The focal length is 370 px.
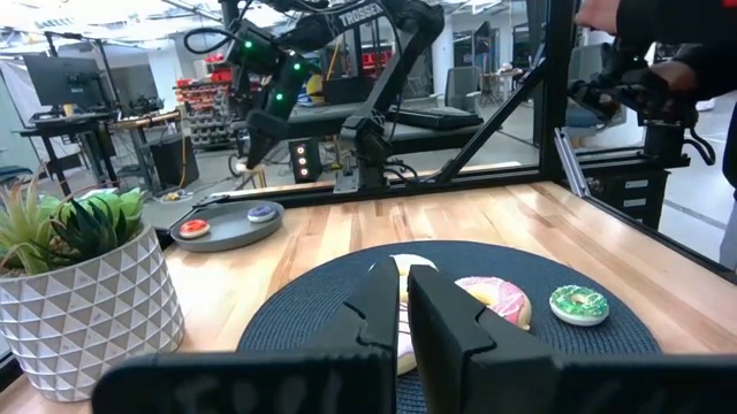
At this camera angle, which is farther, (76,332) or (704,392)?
(76,332)

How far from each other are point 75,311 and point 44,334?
0.089 feet

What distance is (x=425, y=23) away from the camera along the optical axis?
664 millimetres

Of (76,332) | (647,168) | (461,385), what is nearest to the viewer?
(461,385)

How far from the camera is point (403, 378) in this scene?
10.66 inches

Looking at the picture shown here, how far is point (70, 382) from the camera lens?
0.296 meters

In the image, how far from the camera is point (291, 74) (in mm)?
600

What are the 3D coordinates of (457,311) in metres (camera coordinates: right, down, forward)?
(0.017, 0.020, 0.072)

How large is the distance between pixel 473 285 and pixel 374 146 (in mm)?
426

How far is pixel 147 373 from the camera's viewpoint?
0.114 feet

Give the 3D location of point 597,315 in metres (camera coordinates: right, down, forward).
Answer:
(0.185, 0.086, 0.303)

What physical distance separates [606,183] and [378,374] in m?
0.845

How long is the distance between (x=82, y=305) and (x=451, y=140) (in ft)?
2.164

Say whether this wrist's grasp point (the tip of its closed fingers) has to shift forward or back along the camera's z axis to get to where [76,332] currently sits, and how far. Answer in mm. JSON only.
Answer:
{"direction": "forward", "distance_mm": 184}

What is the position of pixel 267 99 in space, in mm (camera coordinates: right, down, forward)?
(-169, -181, 604)

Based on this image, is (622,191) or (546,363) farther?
(622,191)

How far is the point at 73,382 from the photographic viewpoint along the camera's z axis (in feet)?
0.973

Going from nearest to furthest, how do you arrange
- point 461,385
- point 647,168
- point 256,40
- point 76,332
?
point 461,385 → point 76,332 → point 256,40 → point 647,168

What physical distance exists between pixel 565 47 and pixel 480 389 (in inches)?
27.44

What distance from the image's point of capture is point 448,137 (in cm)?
77.1

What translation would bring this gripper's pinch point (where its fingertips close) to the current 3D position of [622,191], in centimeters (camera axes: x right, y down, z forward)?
(50.0, -5.8, 64.1)

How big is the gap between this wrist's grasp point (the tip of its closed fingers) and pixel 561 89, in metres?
0.647

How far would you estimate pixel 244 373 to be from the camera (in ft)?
0.114

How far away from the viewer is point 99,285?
0.970ft

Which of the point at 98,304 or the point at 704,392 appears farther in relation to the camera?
the point at 98,304

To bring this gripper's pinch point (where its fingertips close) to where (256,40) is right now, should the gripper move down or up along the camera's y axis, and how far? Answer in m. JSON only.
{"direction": "up", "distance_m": 0.279}

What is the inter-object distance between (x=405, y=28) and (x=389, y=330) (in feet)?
2.303
